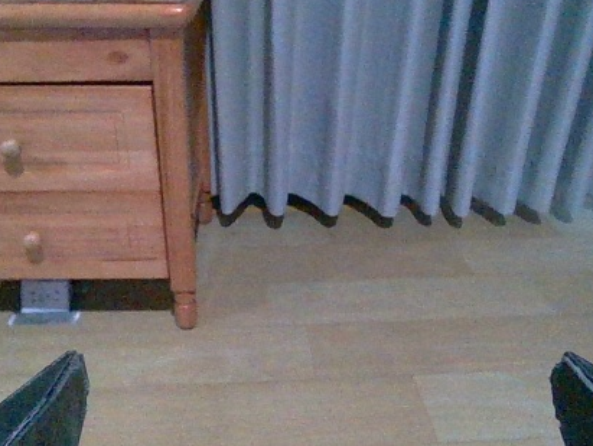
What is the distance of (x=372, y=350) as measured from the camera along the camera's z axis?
0.92 m

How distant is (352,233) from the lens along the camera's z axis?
122.4cm

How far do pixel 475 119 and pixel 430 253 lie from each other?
277 millimetres

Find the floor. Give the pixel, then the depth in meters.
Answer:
[355, 440], 0.768 meters

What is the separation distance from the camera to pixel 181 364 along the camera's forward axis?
0.87 metres

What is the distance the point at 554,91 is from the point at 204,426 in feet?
3.01

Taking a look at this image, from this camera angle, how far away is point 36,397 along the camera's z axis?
0.272 feet

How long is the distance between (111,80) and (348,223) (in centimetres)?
66.0

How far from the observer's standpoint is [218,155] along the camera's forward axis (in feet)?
3.83

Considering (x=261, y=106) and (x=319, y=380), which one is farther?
(x=261, y=106)

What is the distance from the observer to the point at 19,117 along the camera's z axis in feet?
2.43

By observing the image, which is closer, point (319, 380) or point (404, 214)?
point (319, 380)

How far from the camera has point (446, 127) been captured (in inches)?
46.40

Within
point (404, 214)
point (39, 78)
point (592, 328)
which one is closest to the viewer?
point (39, 78)

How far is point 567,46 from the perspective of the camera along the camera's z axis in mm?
1113

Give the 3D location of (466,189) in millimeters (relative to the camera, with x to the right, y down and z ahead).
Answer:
(359, -69, 1237)

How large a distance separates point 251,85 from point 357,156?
11.17 inches

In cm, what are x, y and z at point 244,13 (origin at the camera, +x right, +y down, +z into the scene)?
(-9.5, -37.7, 104.6)
